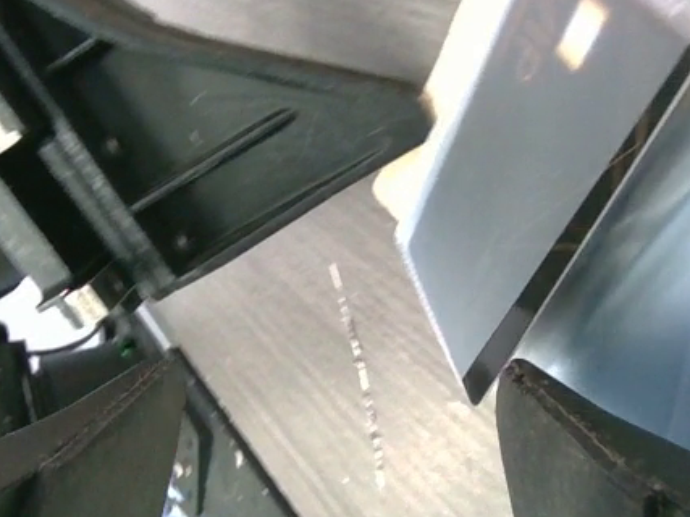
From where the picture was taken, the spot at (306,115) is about 17.8 cm away.
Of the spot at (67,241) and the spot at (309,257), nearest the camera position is the spot at (67,241).
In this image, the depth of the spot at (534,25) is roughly 14.4 cm.
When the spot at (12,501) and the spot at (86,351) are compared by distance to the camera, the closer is the spot at (12,501).
